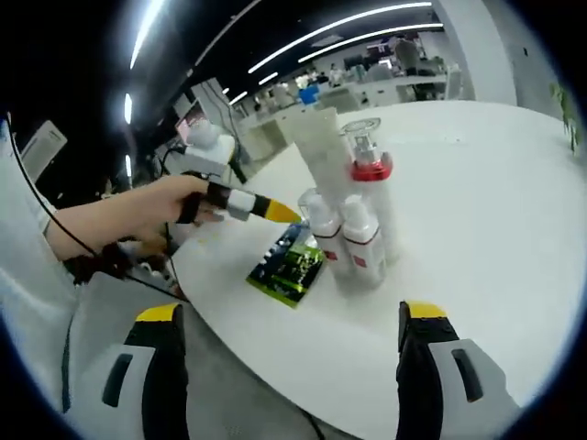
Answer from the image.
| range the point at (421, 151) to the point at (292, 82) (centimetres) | 501 |
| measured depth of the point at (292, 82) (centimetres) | 408 |
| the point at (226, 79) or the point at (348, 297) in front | point at (348, 297) |
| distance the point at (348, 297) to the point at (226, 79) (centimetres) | 547 |
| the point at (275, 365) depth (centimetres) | 18 |
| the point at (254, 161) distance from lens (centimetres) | 356 |
